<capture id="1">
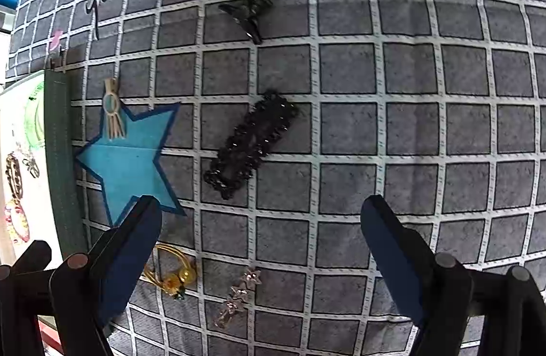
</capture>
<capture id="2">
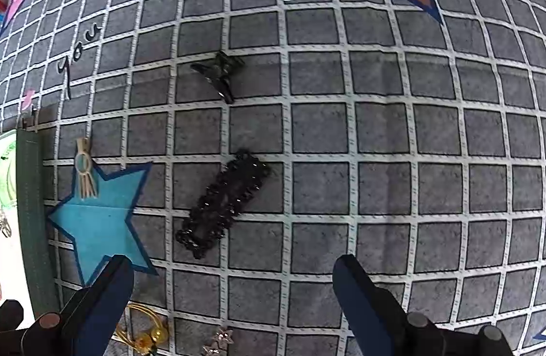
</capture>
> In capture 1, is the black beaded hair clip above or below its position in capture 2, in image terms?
Above.
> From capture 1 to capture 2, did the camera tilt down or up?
Up.
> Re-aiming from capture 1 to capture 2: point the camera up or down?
Up.
